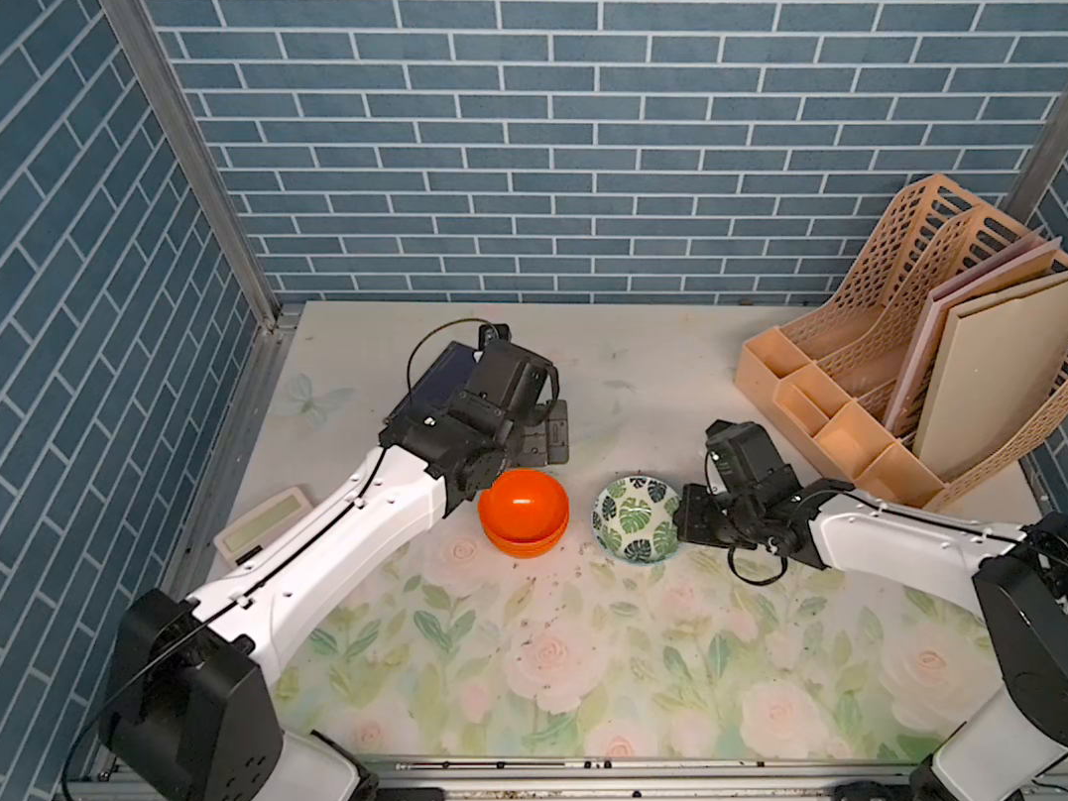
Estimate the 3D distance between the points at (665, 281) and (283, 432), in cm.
64.9
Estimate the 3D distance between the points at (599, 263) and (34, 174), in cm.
74.1
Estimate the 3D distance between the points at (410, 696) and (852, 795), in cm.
49.2
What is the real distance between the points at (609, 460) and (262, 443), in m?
0.506
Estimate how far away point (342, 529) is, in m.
0.495
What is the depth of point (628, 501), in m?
0.963
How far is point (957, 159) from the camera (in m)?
1.058
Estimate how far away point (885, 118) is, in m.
1.005
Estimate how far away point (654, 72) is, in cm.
95.5
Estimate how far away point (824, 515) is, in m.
0.649
